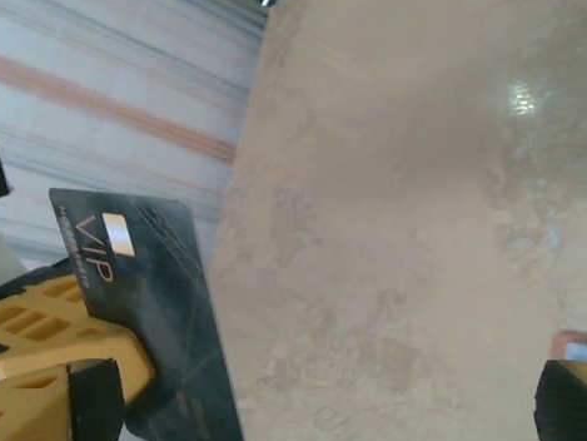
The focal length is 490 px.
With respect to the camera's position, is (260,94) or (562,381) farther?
(260,94)

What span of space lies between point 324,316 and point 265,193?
0.23 meters

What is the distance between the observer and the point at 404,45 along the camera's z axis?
495 mm

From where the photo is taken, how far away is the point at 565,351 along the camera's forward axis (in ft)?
0.94

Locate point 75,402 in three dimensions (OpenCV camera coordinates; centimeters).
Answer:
(-3.5, 2.9, 8.3)

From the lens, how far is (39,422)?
0.07 metres

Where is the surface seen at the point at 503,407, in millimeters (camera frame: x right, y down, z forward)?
(136, 121, 313)

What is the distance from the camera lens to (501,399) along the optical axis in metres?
0.32

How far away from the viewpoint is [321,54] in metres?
0.64

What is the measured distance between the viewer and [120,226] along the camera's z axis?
4.98 inches

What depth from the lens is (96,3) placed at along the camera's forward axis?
73.2cm

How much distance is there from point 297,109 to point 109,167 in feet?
0.99

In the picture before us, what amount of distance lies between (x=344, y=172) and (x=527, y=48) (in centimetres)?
22.0

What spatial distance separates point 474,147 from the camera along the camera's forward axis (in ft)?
1.27

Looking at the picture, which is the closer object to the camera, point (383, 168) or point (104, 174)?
point (383, 168)

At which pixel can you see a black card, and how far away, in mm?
[158, 321], 133 mm

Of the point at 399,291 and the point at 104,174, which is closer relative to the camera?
the point at 399,291

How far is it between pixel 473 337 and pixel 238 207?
446 millimetres
